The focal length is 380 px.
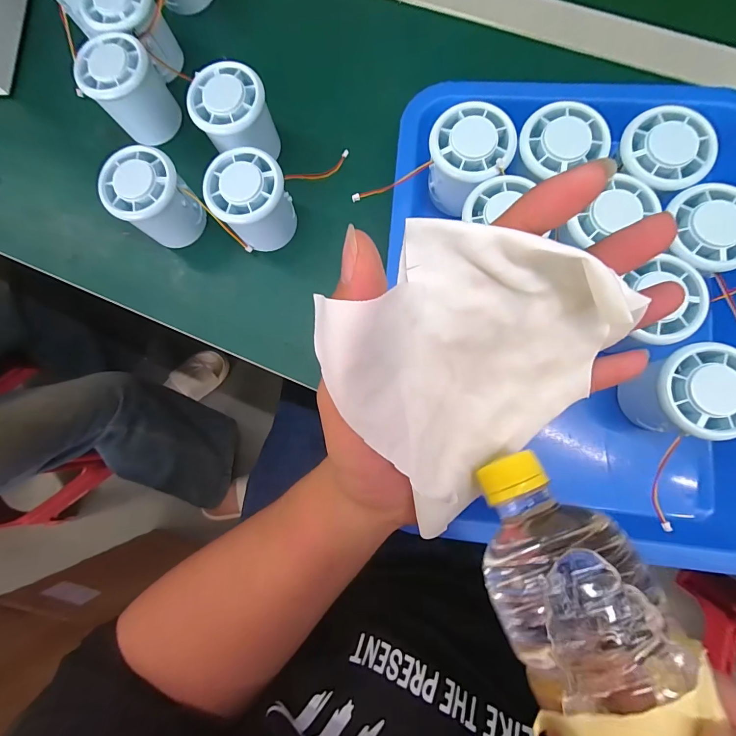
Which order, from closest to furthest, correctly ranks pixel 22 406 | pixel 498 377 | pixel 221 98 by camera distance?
pixel 498 377 < pixel 221 98 < pixel 22 406

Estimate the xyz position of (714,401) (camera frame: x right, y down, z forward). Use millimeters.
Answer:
(202, 19, 219)

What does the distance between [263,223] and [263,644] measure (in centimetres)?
27.7

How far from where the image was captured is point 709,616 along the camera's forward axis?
79.6cm

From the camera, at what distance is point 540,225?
139mm

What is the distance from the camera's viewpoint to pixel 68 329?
757 millimetres

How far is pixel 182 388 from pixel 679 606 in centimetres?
131.6

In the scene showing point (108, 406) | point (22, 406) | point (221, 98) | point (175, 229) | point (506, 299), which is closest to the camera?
point (506, 299)

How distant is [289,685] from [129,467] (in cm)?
65.7

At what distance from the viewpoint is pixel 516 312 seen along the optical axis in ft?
0.544

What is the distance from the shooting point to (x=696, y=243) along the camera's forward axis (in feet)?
0.763

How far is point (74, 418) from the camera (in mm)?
641

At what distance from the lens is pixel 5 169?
35.5cm

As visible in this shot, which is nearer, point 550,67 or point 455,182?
point 455,182

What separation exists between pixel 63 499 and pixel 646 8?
5.539 feet

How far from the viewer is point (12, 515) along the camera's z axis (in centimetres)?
86.2

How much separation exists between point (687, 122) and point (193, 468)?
3.099 ft

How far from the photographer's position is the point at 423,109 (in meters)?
0.287

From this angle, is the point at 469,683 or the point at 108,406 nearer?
the point at 469,683

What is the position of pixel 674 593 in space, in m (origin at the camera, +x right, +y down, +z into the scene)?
(0.718, 0.529, 0.879)

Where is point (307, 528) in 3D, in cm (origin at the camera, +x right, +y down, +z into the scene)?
(-3.1, 8.4, 19.6)

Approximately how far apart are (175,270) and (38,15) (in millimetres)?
299
